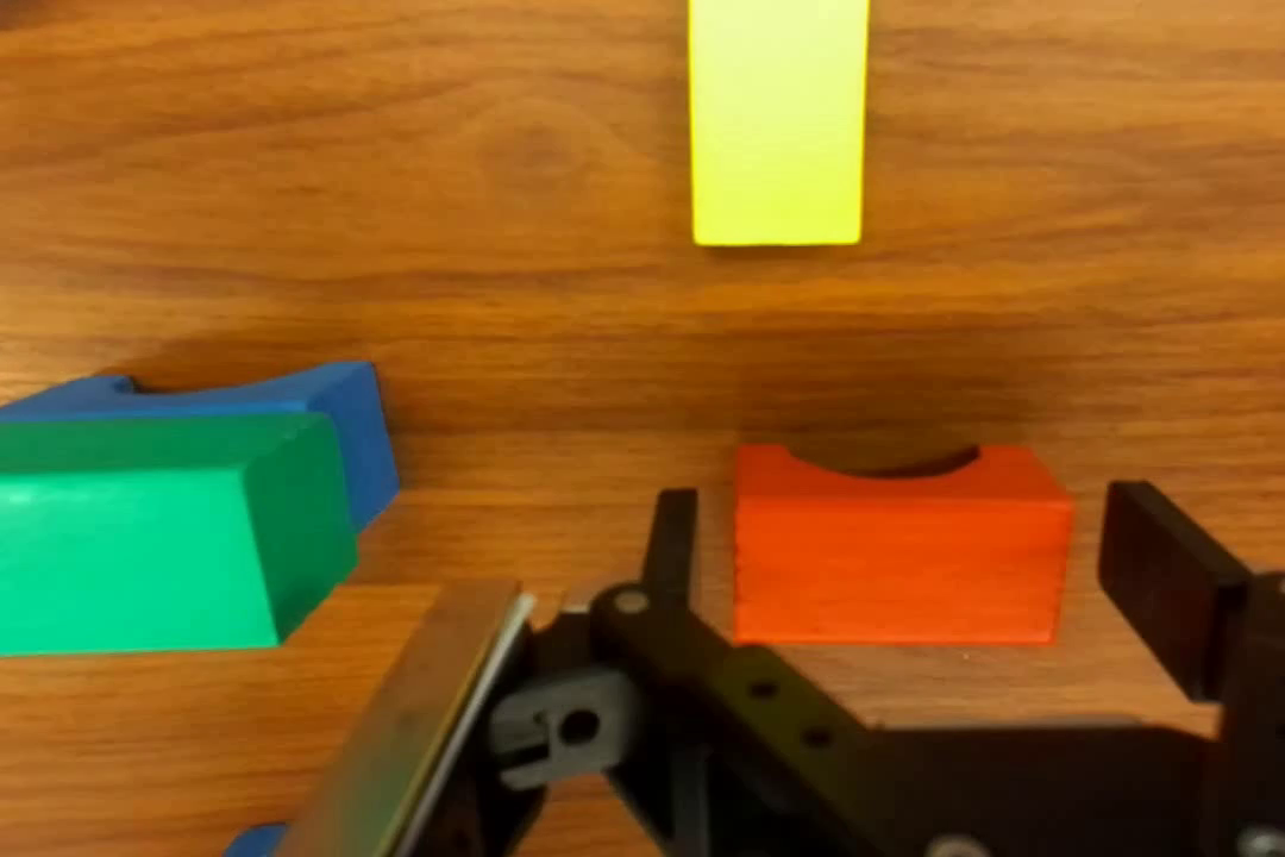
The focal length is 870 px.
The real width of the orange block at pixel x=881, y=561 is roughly 0.031 m.
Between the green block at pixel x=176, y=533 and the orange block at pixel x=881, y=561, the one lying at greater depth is the orange block.
